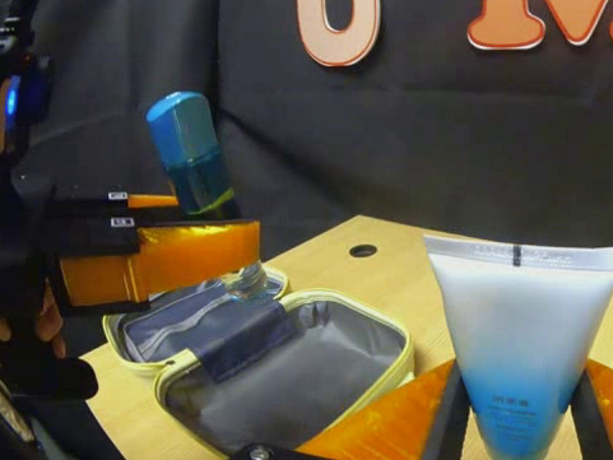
Which sits further from the lens, the spot at pixel (x=187, y=356) or the spot at pixel (x=449, y=412)?
the spot at pixel (x=187, y=356)
Find the depth of the spot at pixel (x=362, y=315). Answer in metres.
0.487 m
what's the real distance the spot at pixel (x=588, y=24) to the spot at pixel (x=201, y=352)
Answer in metres.
0.633 m
What's the depth of the spot at pixel (x=317, y=40) in this frame? Answer in metres.
0.713 m
Report the depth value at the spot at pixel (x=201, y=352). Answer in metres.
0.456 m
For the spot at pixel (x=400, y=201) and the spot at pixel (x=588, y=24), how much farther from the camera is the first? Answer in metres.
0.413 m
how far away is the spot at pixel (x=317, y=40) from the spot at pixel (x=400, y=201)
Answer in metres.
0.382 m
